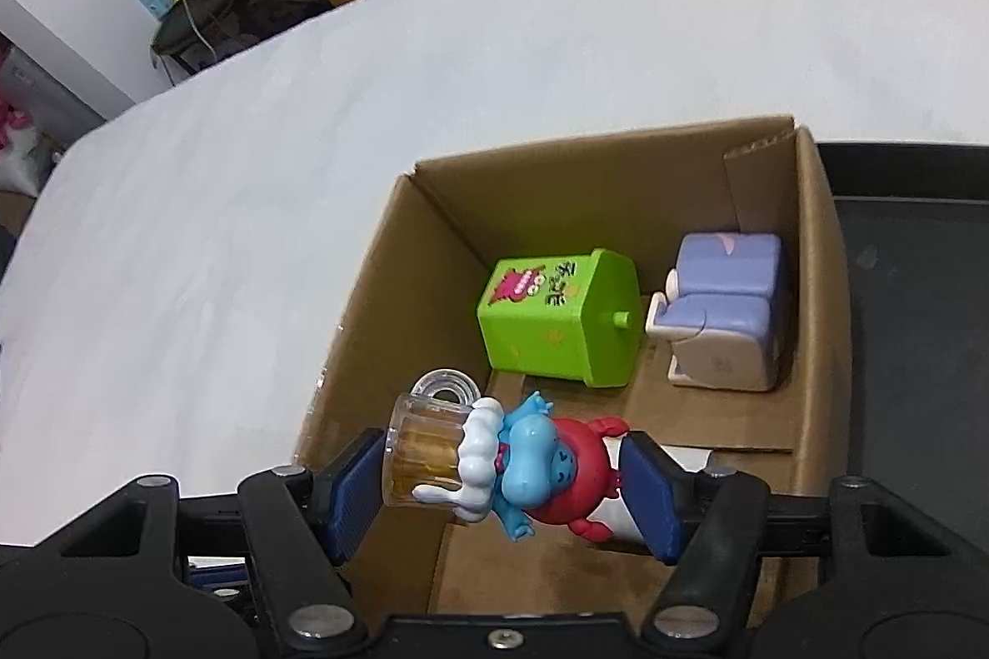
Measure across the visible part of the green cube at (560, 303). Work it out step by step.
Physical size ≈ 4.6 cm
Edges: (560, 257), (560, 377)
Size in pixels = 377 - 257 = 120 px
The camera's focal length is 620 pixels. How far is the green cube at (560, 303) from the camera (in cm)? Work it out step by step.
Depth = focal length * physical size / size in pixels = 620 * 4.6 / 120 = 23.8 cm
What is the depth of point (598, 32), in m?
0.397
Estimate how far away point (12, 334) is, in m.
0.794
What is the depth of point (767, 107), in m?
0.300
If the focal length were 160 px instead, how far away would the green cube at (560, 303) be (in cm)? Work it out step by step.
Depth = focal length * physical size / size in pixels = 160 * 4.6 / 120 = 6.1 cm
